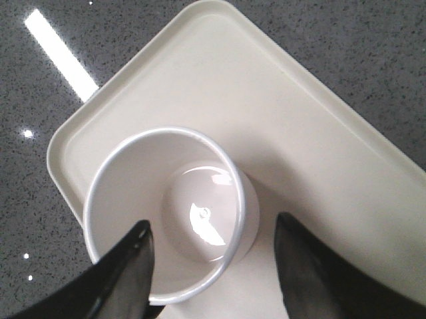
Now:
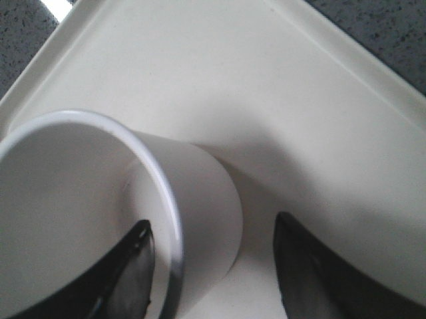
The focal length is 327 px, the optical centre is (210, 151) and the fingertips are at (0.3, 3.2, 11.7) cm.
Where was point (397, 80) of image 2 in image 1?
[365, 123]
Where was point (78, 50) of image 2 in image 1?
[131, 89]
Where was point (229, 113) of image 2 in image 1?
[250, 139]
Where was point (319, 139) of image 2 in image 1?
[313, 160]
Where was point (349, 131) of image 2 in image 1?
[335, 156]
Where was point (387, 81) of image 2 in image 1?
[359, 124]
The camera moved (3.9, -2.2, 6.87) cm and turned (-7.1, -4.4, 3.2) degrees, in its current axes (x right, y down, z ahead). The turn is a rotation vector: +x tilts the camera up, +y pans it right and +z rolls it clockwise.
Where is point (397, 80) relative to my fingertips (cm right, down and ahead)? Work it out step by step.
In image 1: (365, 123)
Lens distortion: small, but the parallax is too slight for a reliable depth
Estimated depth ~ 14.8 cm
Right of the camera = (x - centre x) * depth / focal length = (397 - 210) * 14.8 / 327 = 8.5 cm
Down from the camera = (y - centre y) * depth / focal length = (80 - 151) * 14.8 / 327 = -3.2 cm
Offset = (right, down, depth) - fingertips = (8.5, -3.2, 14.8) - (0.3, 3.2, 11.7) = (8.2, -6.4, 3.1) cm
Would the fingertips close on that exact spot? no
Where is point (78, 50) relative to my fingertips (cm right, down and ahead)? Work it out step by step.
In image 1: (131, 89)
Lens distortion: small
Without the rotation = (131, 89) rotated by (7.1, 4.4, -3.2) degrees = (151, 51)
Shift in x = 151 - 78 = 73 px
Pixels from centre = 151 - 210 = -59 px
Depth = (focal length * move right - pixels from centre * move ahead) / shift = (327 * 3.9 - (-59) * 6.87) / 73 = (1275.3 - (-405.33)) / 73 = 1680.63 / 73 = 23.0 cm
Right of the camera = (x - centre x) * depth / focal length = (78 - 210) * 23.0 / 327 = -9.3 cm
Down from the camera = (y - centre y) * depth / focal length = (50 - 151) * 23.0 / 327 = -7.1 cm
Offset = (right, down, depth) - fingertips = (-9.3, -7.1, 23.0) - (0.3, 3.2, 11.7) = (-9.6, -10.3, 11.3) cm
Would the fingertips close on that exact spot? no
